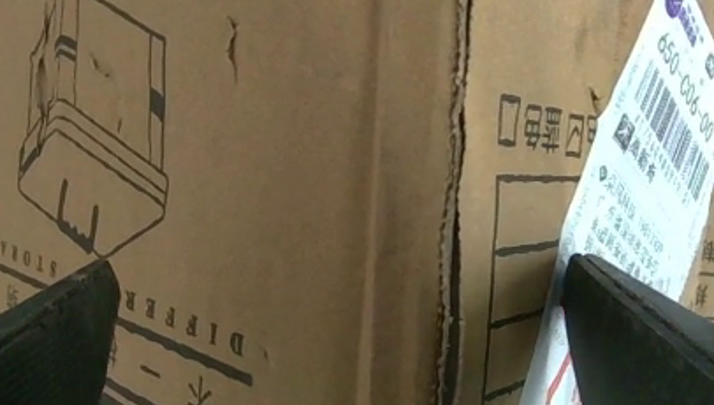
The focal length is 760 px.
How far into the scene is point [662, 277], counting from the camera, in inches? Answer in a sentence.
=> The camera is separated from point [662, 277] by 7.0 inches.
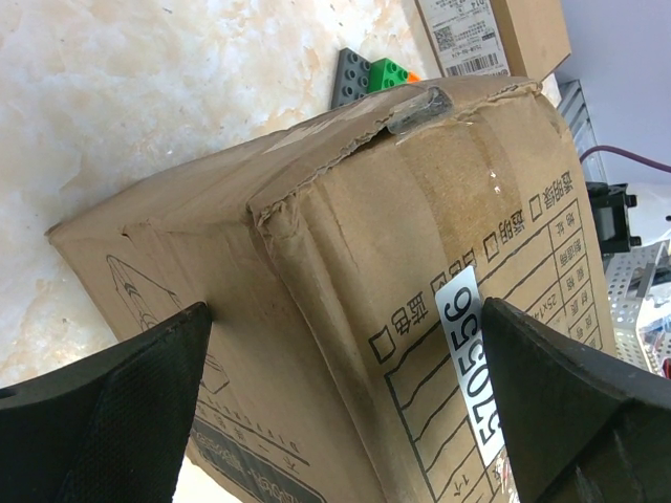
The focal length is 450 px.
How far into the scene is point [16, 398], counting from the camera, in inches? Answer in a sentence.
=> The camera is separated from point [16, 398] by 2.8 inches.
